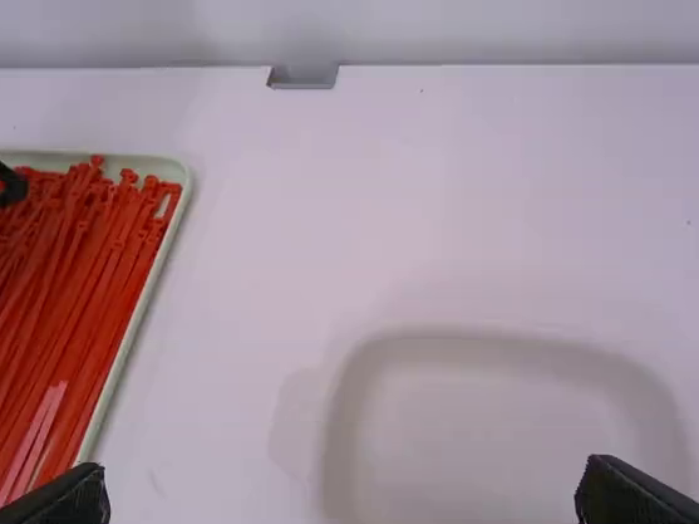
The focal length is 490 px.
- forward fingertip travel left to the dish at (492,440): 6.1 in
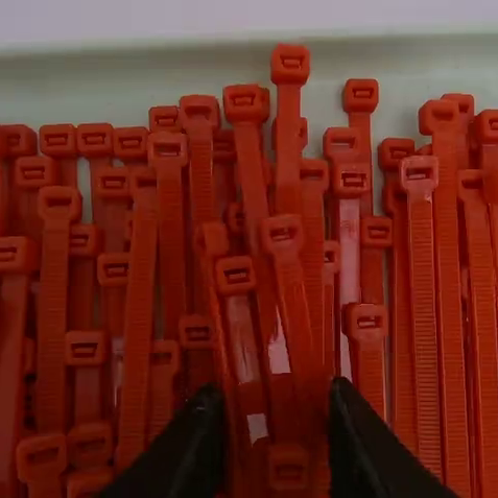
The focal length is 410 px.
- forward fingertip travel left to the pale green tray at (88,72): 1.9 in
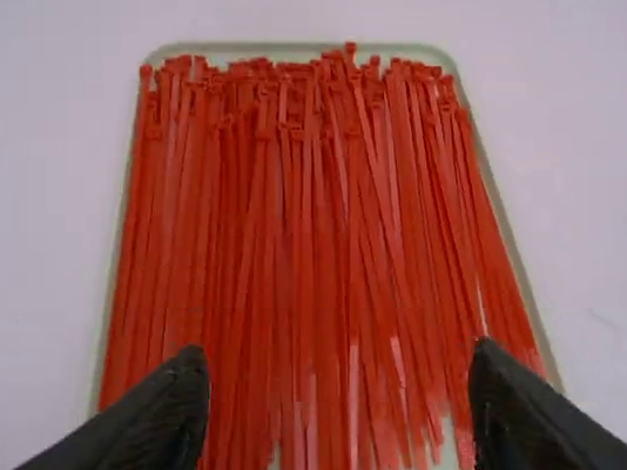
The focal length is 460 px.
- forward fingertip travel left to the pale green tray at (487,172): 9.8 in
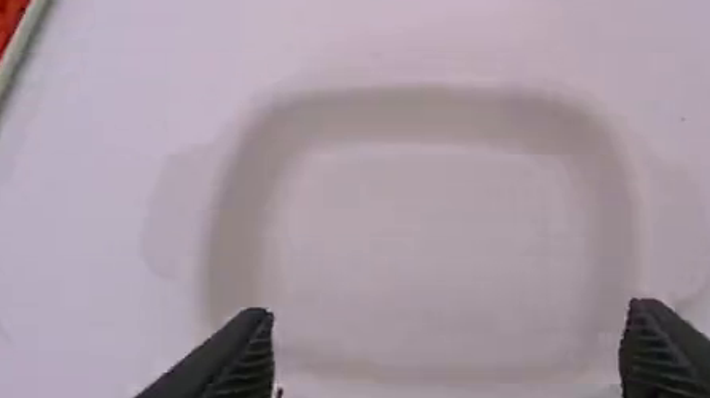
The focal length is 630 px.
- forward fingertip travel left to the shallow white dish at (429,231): 6.9 in
